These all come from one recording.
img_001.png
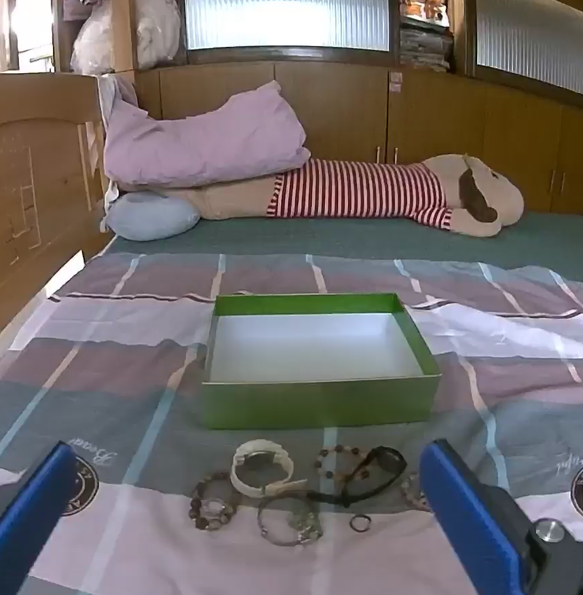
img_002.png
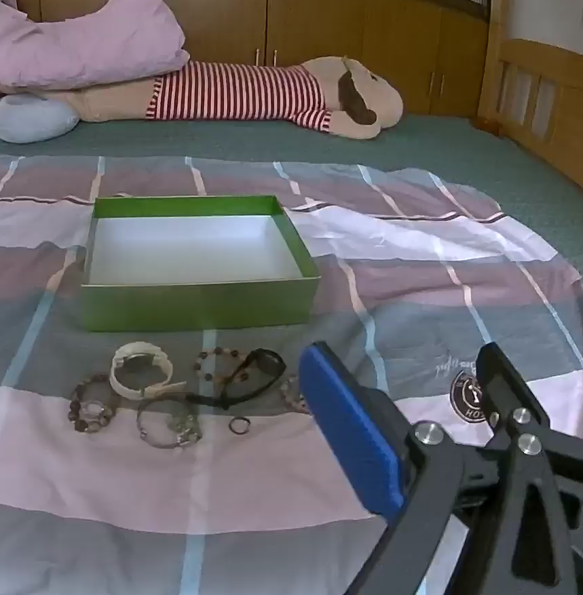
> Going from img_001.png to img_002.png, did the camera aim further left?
No
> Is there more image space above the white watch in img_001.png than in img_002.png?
Yes
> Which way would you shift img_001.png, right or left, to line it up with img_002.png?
Left
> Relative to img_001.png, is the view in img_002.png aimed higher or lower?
Lower
